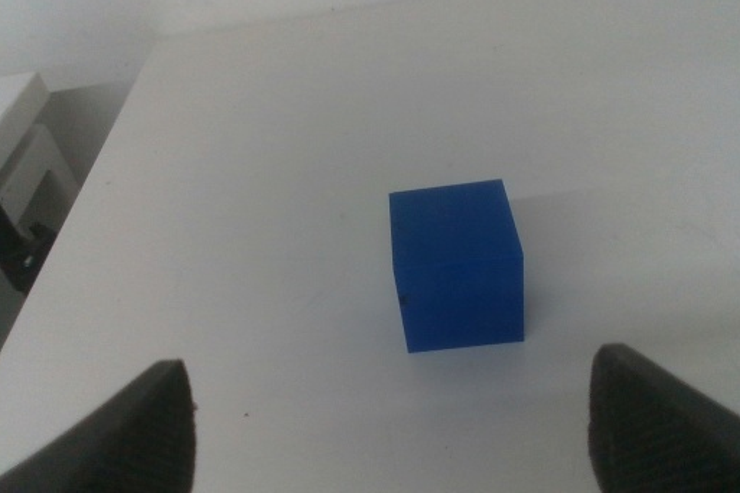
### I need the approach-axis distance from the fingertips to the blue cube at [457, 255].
11.5cm.

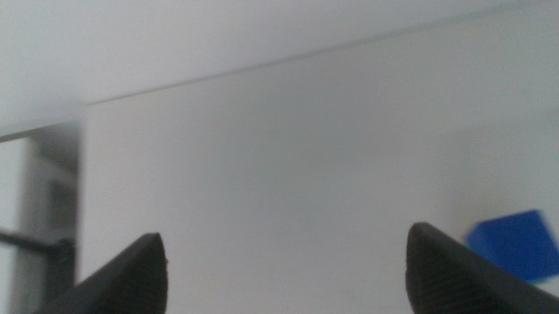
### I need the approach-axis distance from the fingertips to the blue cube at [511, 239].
18.0cm.

